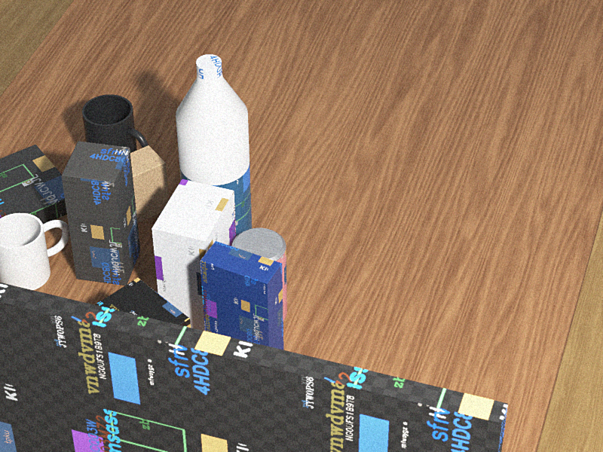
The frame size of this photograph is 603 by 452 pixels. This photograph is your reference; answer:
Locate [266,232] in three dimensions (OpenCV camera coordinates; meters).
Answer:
(-0.043, 0.008, 1.883)

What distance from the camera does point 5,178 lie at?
2102 mm

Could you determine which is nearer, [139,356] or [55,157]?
[139,356]

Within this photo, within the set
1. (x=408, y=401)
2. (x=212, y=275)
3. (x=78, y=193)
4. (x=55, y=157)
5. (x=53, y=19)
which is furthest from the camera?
(x=53, y=19)

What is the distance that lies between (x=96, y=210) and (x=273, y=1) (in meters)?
0.685

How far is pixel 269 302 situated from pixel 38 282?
1.226ft

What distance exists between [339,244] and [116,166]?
33.3 cm

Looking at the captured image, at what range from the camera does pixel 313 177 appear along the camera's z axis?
7.035ft

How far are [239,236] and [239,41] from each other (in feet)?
1.930

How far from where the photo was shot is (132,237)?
1.984 metres

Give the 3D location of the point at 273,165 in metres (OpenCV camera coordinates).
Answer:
(-0.040, -0.085, 2.164)

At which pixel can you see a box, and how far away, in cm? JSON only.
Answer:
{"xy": [243, 295], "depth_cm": 176.8}

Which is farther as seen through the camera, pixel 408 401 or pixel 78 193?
pixel 78 193

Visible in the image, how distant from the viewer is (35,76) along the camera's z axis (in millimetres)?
2318

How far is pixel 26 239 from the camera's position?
6.580ft

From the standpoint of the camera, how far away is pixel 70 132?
2.219 meters

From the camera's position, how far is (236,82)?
2.305 metres

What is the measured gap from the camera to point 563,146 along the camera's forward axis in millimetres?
2191
